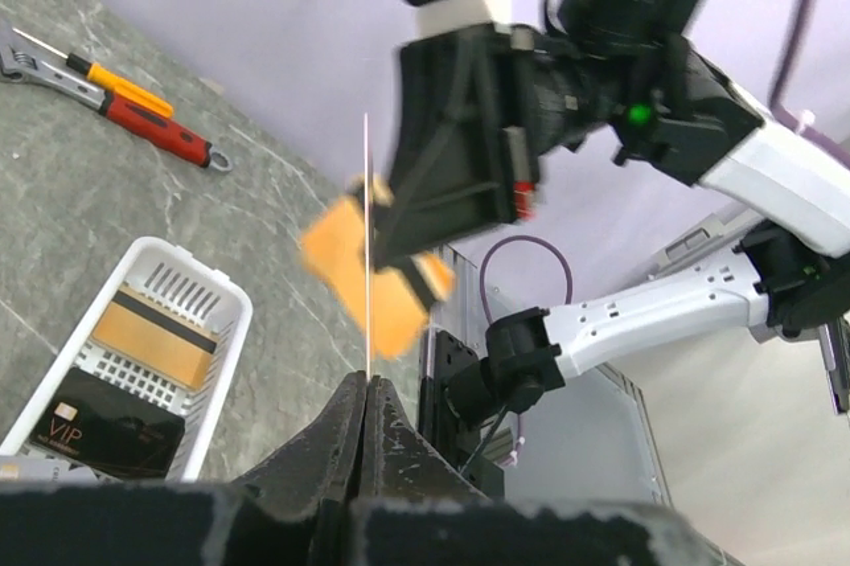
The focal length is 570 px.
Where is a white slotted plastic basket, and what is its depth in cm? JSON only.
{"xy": [160, 271], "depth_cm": 46.2}
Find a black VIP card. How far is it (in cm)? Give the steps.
Location: (110, 430)
Edges: (91, 467), (127, 392)
Apparent size = √((127 − 91)² + (467 − 392)²) = 83 px
Actual size ≈ 5.6 cm
Distance from the camera = focal length × actual size ÷ apparent size = 570 × 5.6 ÷ 83 = 38.5 cm
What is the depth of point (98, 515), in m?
0.033
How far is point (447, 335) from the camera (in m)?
0.727
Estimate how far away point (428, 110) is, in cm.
28.8
